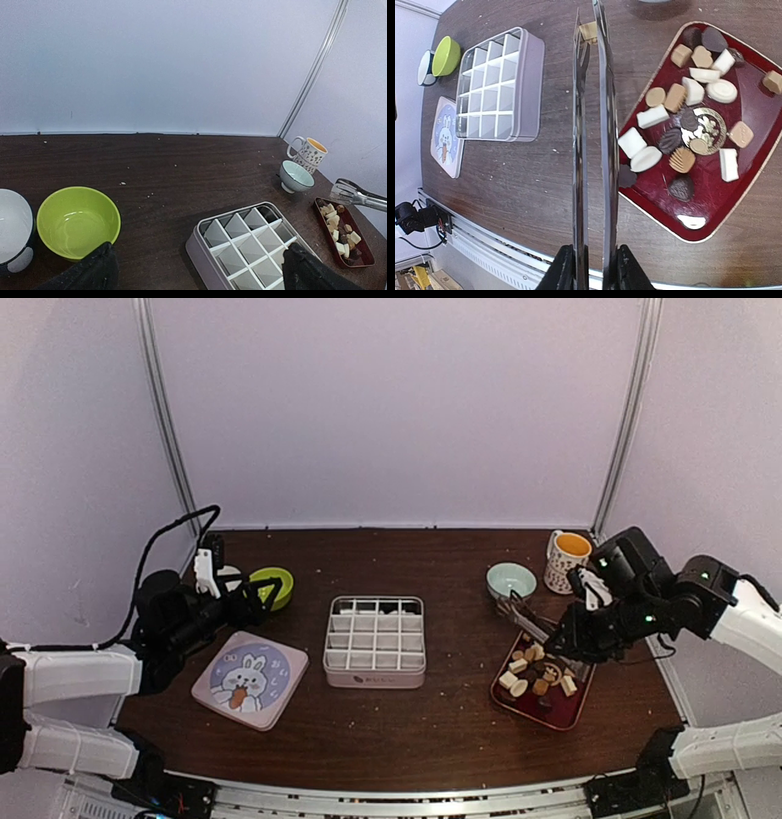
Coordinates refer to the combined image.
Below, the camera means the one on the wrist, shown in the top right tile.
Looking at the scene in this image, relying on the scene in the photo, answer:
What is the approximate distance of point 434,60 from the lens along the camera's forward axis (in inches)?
17.06

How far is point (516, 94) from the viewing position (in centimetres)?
27.2

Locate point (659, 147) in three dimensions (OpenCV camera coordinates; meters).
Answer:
(0.080, 0.005, 0.234)

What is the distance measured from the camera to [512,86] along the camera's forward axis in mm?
293

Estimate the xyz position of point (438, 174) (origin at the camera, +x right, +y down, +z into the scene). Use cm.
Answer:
(-45.8, 9.3, 49.3)

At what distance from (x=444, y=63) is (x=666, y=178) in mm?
535

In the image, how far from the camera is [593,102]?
0.281m

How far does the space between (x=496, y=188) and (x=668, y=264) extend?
13.07 inches

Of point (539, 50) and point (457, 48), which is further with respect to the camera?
point (457, 48)

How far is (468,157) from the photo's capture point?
16.24 inches

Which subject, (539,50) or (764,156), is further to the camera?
(539,50)

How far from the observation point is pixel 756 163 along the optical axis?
184mm

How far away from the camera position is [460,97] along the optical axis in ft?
1.144

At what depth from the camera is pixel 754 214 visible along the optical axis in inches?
7.45

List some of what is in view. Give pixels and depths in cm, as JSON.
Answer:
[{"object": "red tray", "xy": [716, 199], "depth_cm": 21.0}, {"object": "chocolate", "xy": [686, 127], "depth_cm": 21.4}]

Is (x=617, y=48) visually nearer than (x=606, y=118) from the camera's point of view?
No

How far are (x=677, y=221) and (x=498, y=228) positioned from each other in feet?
1.127

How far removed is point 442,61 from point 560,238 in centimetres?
56.2
